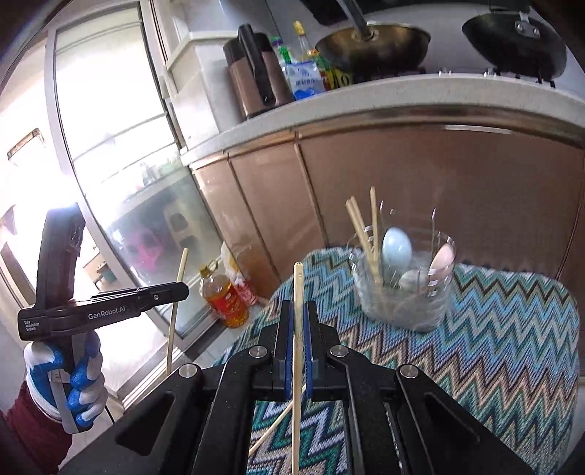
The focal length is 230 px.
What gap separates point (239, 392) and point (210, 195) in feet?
2.703

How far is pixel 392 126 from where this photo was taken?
11.81 inches

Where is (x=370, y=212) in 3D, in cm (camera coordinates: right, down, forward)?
(14.6, -7.3, 43.4)

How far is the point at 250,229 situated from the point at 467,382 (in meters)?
0.714

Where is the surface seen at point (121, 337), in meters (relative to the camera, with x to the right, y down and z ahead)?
(-1.247, 0.628, 1.144)

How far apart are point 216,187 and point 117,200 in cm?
48.4

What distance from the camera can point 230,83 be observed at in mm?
498

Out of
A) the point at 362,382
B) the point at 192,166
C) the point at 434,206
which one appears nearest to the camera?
the point at 362,382

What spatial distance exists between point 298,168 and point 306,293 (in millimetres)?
267

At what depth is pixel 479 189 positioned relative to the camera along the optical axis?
26.4 cm

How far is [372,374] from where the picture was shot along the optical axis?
0.211 ft

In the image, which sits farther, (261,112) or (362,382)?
(261,112)

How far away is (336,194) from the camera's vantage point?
458mm

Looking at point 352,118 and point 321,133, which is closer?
point 352,118

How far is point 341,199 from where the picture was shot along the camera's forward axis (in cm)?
45.8

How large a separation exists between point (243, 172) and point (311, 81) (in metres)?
0.358

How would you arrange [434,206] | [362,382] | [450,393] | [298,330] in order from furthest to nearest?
[434,206] > [450,393] > [298,330] > [362,382]

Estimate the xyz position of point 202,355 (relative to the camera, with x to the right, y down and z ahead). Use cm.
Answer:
(-47.6, 53.5, 96.8)

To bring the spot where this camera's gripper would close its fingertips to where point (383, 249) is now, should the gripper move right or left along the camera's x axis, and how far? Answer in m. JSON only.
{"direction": "right", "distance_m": 0.097}

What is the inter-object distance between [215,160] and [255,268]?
45.6 centimetres

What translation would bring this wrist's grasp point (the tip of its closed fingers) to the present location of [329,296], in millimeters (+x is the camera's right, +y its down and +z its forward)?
(58, 53, 285)

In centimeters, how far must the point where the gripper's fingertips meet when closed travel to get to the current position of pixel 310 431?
21.7

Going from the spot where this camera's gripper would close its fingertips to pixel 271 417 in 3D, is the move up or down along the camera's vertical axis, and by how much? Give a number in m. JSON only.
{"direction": "down", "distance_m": 0.199}

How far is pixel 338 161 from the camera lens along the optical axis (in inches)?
16.01

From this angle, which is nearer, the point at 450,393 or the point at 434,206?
the point at 450,393

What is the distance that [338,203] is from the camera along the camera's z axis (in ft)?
1.541

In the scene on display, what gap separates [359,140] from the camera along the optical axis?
0.351 m
